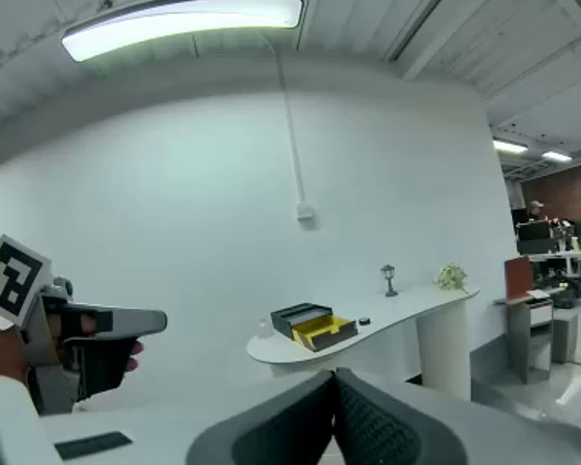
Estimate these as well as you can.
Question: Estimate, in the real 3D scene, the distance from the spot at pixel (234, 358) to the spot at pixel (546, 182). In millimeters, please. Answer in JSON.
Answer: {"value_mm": 7071}

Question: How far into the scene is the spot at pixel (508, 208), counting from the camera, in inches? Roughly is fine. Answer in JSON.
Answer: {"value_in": 65}

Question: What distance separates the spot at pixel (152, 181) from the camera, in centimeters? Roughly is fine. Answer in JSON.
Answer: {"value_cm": 132}

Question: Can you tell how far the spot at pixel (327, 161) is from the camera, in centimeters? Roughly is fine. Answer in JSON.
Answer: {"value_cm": 147}

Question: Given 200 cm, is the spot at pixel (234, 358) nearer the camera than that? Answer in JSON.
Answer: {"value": true}

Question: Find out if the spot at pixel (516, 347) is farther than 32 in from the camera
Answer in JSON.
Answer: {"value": true}

